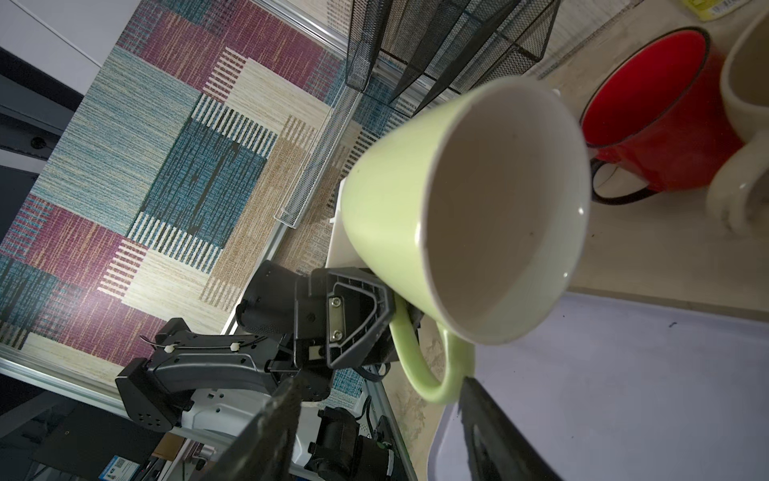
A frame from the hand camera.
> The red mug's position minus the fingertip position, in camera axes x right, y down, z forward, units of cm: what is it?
(19.2, -12.4, 9.3)
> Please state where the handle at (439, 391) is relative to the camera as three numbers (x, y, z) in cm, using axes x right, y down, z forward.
(2.4, 5.8, 10.9)
